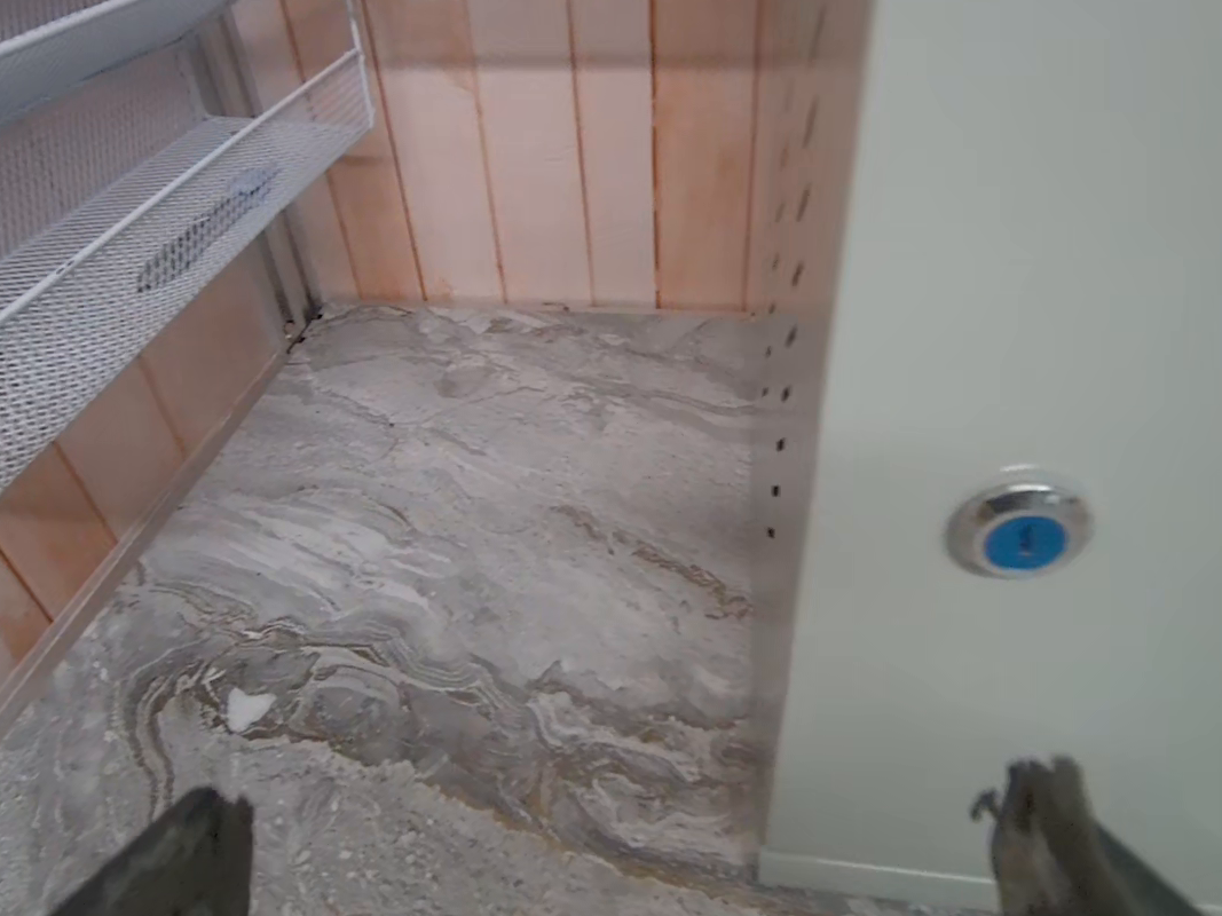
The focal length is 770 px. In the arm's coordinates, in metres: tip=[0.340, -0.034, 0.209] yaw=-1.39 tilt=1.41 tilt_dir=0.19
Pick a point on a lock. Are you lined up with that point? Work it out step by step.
Lock: pixel (1018, 528)
Spot straight below the gripper: below the picture
Offset right in the picture ≈ 0.084 m
Offset up in the picture ≈ 0.065 m
Picture right, in the arm's axes = (cos(yaw), sin(yaw)) = (cos(-1.39), sin(-1.39)) = (0.180, -0.984)
Picture up, in the arm's axes = (-sin(yaw), cos(yaw)) = (0.984, 0.180)
Move = offset right × picture right + offset up × picture up = 0.084 × (0.180, -0.984) + 0.065 × (0.984, 0.180) = (0.079, -0.071) m
New position = tip + move = (0.340, -0.034) + (0.079, -0.071) = (0.419, -0.105) m
Distance to move = √(0.079² + (-0.071)²) = 0.106 m
Lined up (within 0.02 m)? 0.106 ≥ 0.02, so no
